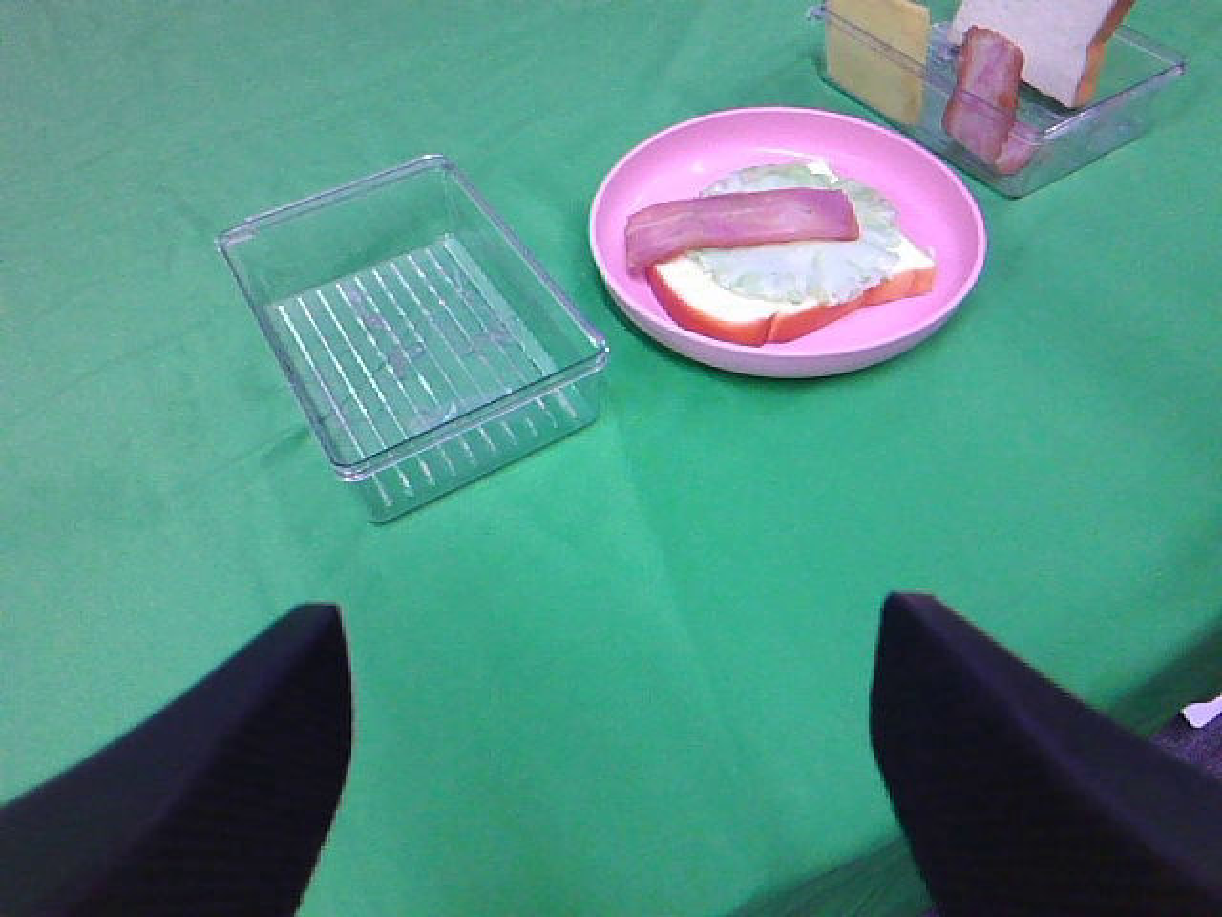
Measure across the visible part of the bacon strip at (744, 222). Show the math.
True span ≈ 12.5 cm
Edge pixels: (626, 241), (852, 206)
Span in the image = √((852 − 626)² + (241 − 206)²) = 229 px
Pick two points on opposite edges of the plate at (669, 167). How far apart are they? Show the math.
True span ≈ 20.7 cm
Edge pixels: (590, 241), (986, 241)
Span in the image = 986 − 590 = 396 px
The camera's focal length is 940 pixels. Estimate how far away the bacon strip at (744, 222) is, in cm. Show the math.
Depth = focal length × true span / span in the image = 940 × 12.5 / 229 = 51.3 cm
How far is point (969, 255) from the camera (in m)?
0.498
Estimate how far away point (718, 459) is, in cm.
44.7
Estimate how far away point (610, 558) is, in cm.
41.4
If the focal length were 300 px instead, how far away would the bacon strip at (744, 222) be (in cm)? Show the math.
Depth = focal length × true span / span in the image = 300 × 12.5 / 229 = 16.4 cm
